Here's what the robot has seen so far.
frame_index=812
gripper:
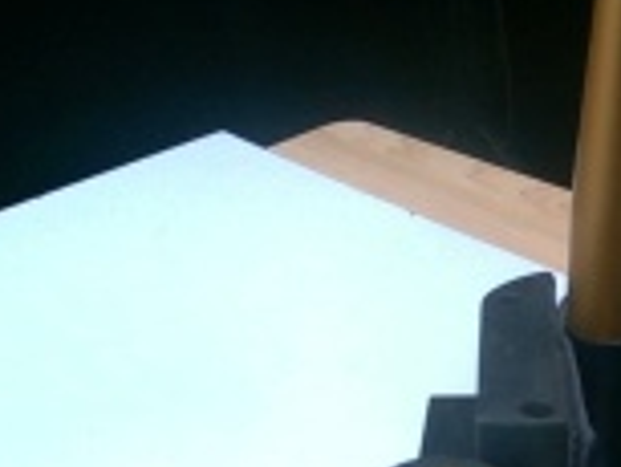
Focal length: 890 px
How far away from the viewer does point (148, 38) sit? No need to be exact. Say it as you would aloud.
one hundred twenty-three centimetres
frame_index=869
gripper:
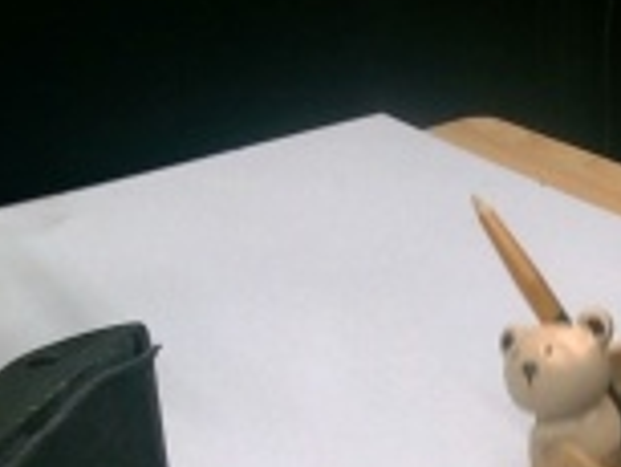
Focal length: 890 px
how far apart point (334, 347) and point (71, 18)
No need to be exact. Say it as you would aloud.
eighty-three centimetres
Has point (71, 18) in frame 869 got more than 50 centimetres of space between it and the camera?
yes
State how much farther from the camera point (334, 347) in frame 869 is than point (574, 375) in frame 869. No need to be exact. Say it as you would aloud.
twenty-one centimetres
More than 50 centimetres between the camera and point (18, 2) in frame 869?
yes
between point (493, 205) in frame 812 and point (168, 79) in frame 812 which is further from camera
point (168, 79) in frame 812
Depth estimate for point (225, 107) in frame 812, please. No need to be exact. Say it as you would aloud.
one hundred thirty-three centimetres
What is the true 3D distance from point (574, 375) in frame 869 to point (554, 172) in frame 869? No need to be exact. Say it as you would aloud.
forty-four centimetres
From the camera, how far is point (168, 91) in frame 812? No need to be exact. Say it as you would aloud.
one hundred twenty-six centimetres
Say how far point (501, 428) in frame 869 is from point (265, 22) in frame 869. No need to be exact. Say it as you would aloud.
one hundred two centimetres
